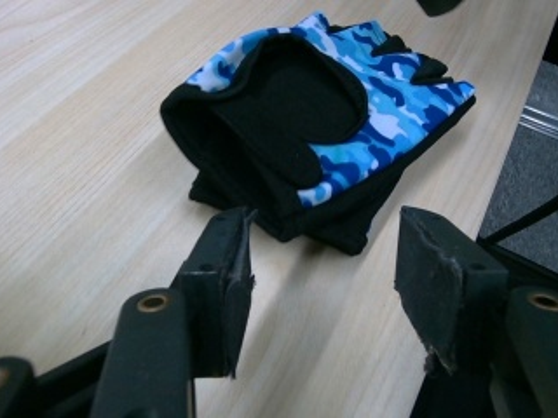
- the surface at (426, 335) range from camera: 0.08 metres.
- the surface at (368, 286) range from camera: 0.14 metres.
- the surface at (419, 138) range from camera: 0.14 metres.
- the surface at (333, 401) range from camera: 0.12 metres.
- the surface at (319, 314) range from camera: 0.13 metres.
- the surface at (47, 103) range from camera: 0.18 metres.
